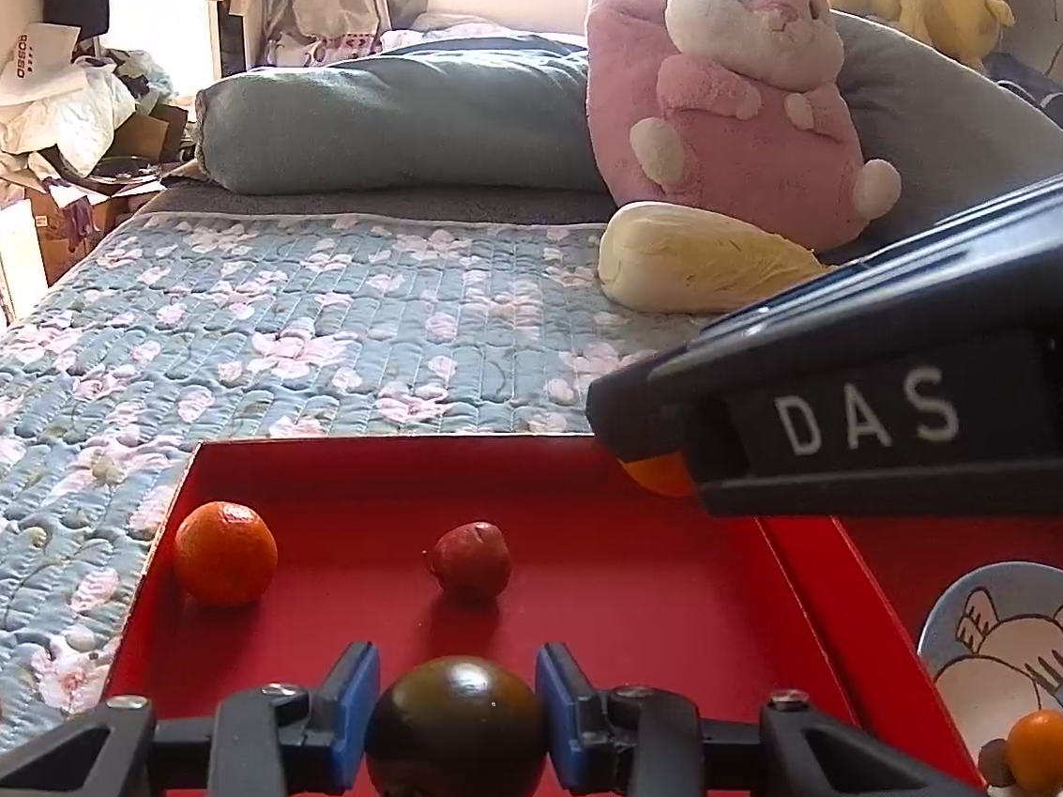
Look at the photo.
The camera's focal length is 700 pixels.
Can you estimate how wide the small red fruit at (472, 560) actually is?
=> It's about 30 millimeters across.
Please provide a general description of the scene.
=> A gripper holds a dark, glossy round item above an open box that contains other produce. The box rests on a floral quilted bed cover, with a plush toy, a pale leafy vegetable and a long cushion behind it. Clutter is piled in the background on the left.
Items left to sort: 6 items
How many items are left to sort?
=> 6 items.
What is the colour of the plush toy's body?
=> The plush toy's body is pink.
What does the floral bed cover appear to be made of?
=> Quilted fabric.
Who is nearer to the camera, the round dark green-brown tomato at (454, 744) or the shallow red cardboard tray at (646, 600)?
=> That would be the round dark green-brown tomato.
